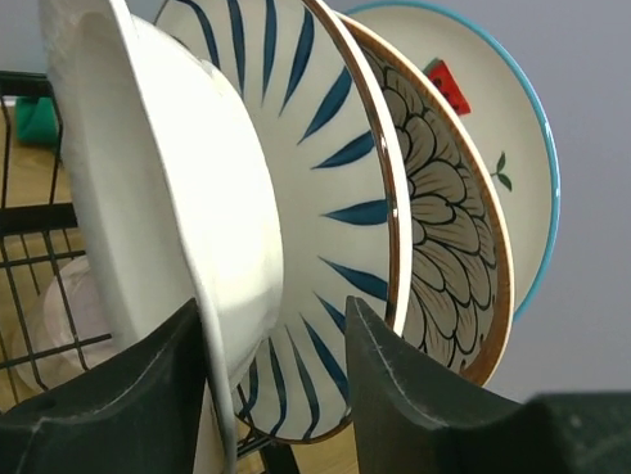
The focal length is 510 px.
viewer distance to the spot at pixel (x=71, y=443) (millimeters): 57
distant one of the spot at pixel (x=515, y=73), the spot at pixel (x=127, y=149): spot at pixel (x=515, y=73)
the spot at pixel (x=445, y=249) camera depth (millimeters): 222
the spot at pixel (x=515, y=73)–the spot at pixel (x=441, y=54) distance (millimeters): 45
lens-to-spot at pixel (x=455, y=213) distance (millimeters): 208
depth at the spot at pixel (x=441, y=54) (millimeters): 257
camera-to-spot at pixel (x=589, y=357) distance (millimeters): 509
